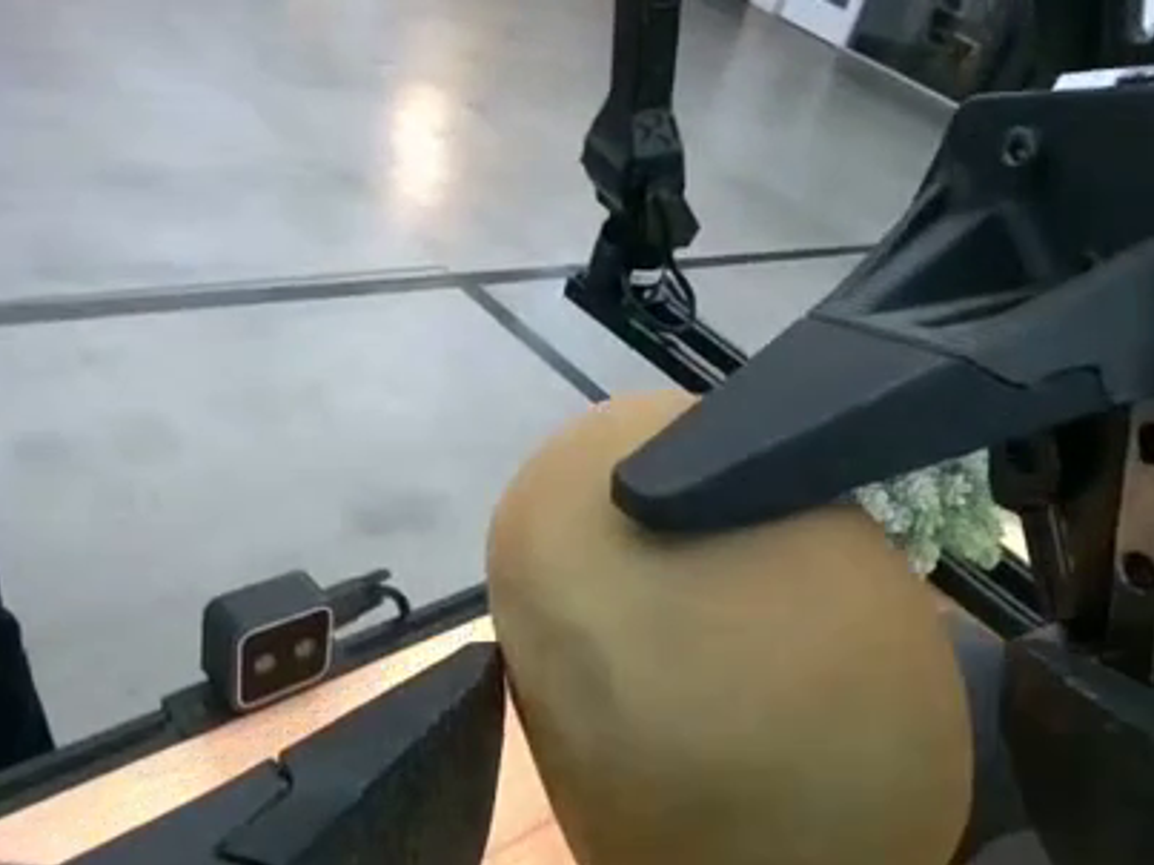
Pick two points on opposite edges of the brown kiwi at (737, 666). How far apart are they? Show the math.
Physical size ≈ 4.7 cm
Opposite edges: (550, 805), (898, 548)
Apparent size = √((898 − 550)² + (805 − 548)²) = 433 px
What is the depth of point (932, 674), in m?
0.09
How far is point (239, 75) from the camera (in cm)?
343.7
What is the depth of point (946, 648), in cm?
9.8
